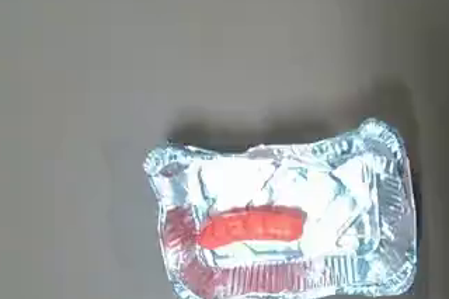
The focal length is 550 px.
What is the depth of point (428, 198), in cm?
51.0
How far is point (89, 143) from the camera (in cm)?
51.1
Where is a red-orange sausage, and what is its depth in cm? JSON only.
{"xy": [251, 228], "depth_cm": 51.0}
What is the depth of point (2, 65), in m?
0.496
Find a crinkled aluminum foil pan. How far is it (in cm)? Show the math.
Position in the image: (387, 178)
Edges: (159, 236), (414, 203)
Span in the image = √((414 − 159)² + (236 − 203)²) = 257 px
Real span ≈ 22.5 cm
Depth = focal length × real span / span in the image = 550 × 22.5 / 257 = 48.2 cm
